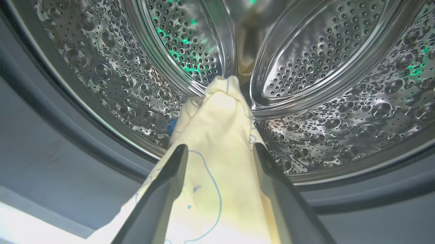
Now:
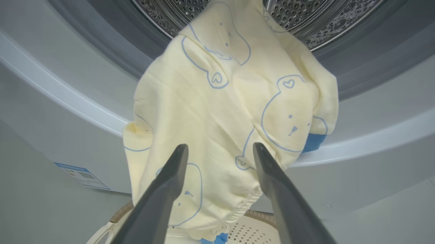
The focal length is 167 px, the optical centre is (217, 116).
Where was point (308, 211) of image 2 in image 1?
on the gripper
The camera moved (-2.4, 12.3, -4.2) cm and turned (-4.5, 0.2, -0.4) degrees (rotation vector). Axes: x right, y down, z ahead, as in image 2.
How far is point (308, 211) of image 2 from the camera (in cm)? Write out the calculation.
Same point in image 1: it moves with the camera, so can't triangulate
Estimated depth ~ 5.9 cm
